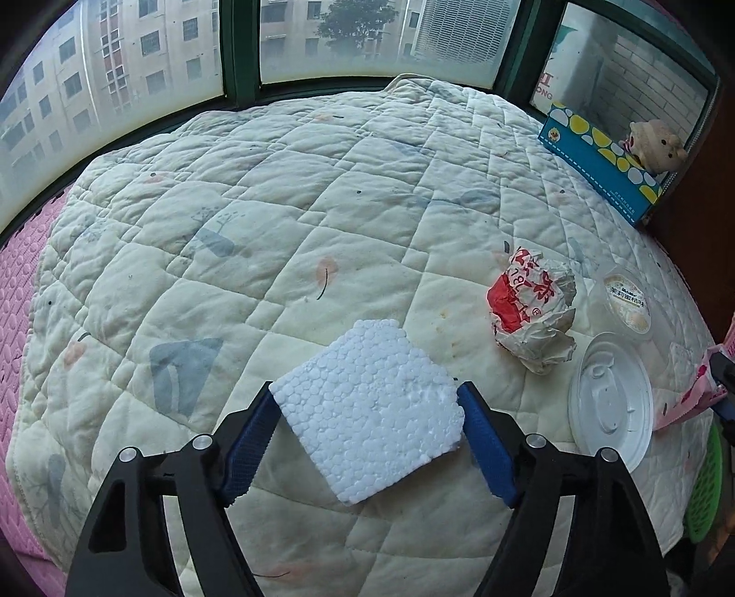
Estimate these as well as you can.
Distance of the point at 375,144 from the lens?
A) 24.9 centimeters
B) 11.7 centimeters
A)
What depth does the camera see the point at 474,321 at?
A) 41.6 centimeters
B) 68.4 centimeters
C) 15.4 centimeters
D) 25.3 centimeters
C)
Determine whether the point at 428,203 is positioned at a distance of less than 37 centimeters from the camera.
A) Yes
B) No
A)
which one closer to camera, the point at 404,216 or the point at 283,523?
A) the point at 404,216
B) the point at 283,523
B)
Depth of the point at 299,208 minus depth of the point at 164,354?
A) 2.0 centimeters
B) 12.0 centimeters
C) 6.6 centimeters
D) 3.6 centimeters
C)
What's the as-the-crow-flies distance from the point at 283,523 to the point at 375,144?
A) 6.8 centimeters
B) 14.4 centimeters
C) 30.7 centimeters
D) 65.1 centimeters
C)
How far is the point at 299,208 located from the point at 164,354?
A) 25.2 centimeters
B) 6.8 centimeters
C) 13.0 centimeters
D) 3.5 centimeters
C)
